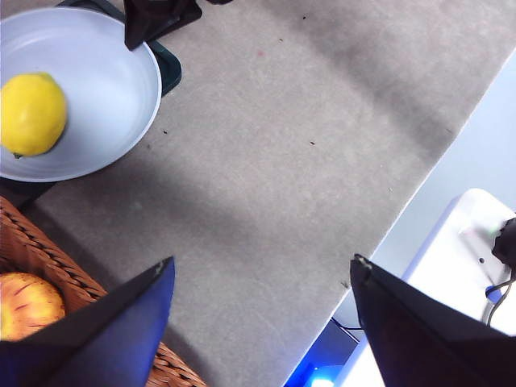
| jaw alignment to the plate at column 97, row 97 | Left 180 mm; up 31 mm |
| the lemon at column 31, row 113 position wrt fingertips | Left 208 mm; up 24 mm; forward 219 mm |
| TCP to the plate at column 97, row 97 along tool axis | 295 mm |
